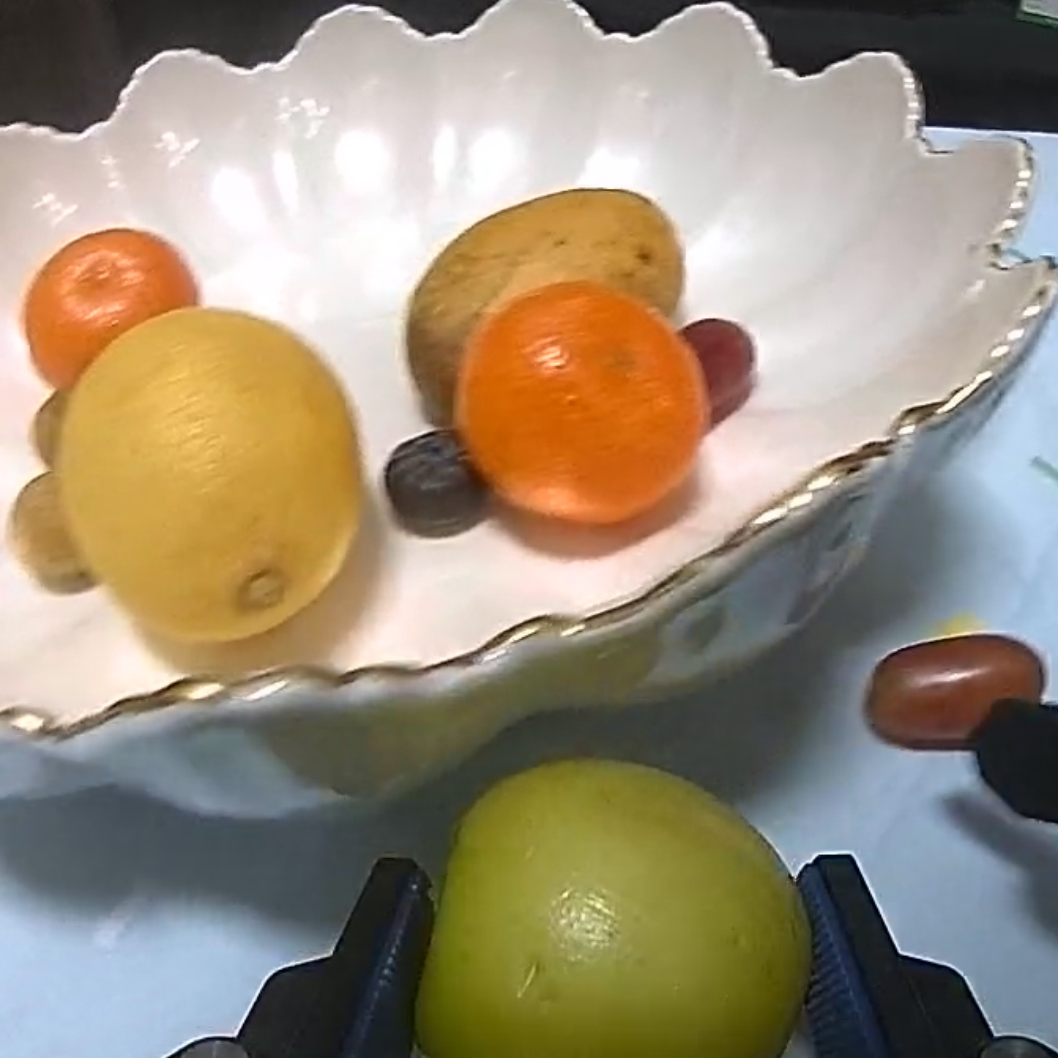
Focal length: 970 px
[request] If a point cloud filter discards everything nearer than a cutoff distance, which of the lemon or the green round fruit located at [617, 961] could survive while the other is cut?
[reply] The lemon
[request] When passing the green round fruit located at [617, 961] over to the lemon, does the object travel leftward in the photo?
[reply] Yes
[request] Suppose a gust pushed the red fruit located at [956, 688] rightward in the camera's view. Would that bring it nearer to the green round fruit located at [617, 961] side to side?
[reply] No
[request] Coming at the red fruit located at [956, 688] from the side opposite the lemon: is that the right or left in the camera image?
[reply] Right
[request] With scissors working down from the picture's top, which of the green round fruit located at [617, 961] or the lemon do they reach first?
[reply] The lemon
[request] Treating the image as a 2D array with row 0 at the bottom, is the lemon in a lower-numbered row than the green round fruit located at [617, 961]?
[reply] No
